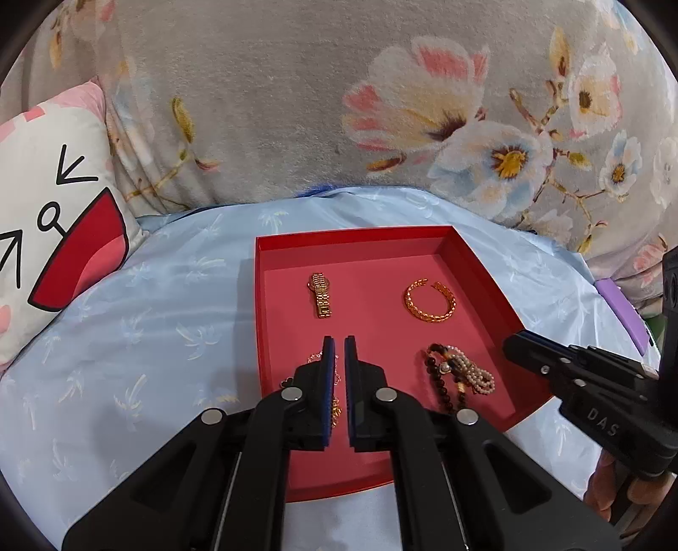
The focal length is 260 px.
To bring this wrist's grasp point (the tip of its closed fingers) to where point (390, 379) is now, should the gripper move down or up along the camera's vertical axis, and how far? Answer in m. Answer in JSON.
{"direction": "down", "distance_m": 0.059}

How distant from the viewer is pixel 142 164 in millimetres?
301

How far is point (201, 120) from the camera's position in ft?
0.87

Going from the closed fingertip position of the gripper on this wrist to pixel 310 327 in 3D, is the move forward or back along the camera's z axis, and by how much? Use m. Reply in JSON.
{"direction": "forward", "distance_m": 0.117}

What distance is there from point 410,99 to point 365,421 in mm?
330

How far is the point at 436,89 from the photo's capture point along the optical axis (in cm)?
24.2

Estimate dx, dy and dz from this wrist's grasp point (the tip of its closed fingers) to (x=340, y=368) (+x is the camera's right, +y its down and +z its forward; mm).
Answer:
(2, 48, 90)

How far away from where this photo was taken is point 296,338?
0.24 meters

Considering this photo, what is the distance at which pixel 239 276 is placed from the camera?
0.28 m

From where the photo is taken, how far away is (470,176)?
13.48 inches

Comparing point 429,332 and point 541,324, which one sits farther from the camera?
point 541,324

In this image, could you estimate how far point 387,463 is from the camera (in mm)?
161

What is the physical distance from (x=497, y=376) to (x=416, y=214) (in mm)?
245

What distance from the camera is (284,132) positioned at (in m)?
0.30

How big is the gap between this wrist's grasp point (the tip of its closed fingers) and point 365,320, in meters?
0.13

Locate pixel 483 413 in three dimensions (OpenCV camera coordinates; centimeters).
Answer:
(13.6, 13.0, 19.2)

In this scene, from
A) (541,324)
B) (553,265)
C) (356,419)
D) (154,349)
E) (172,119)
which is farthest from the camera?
(553,265)

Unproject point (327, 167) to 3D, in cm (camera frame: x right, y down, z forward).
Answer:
(-1.7, -15.3, 34.8)

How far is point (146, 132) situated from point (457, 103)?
437 millimetres

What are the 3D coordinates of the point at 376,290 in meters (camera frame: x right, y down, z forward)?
(0.041, 0.017, 0.287)

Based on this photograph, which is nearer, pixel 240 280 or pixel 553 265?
pixel 240 280

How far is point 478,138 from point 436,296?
0.762ft

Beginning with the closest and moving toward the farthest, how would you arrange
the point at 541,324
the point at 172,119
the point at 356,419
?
the point at 356,419
the point at 172,119
the point at 541,324

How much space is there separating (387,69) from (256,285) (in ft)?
0.91

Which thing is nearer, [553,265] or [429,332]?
[429,332]

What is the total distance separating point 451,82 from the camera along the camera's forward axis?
9.10 inches

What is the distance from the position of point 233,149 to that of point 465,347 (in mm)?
378
